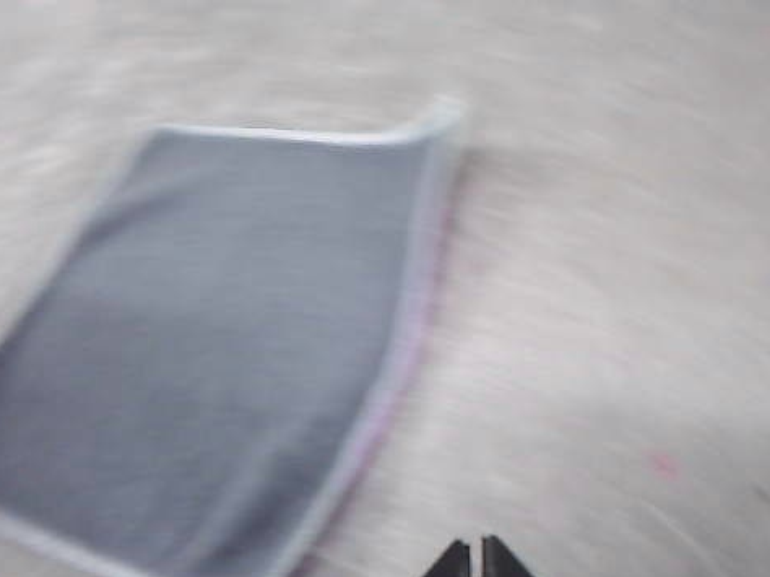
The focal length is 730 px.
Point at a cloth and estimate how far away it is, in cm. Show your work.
Location: (202, 360)
Edge pixels: (70, 563), (351, 132)
Size in the image = sqrt((351 - 70)^2 + (563 - 132)^2) = 515 px
Actual size: about 25.8 cm
Depth = focal length * actual size / size in the image = 730 * 25.8 / 515 = 36.6 cm
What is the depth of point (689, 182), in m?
0.345
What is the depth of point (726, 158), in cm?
34.8
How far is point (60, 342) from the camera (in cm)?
37.2
